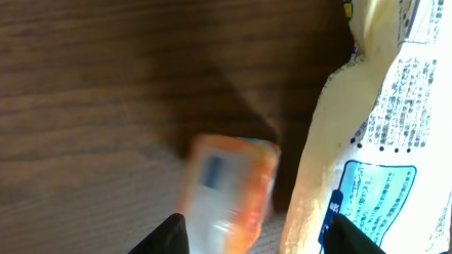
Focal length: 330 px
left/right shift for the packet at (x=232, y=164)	left: 0.9 centimetres
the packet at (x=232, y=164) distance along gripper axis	6.1 centimetres
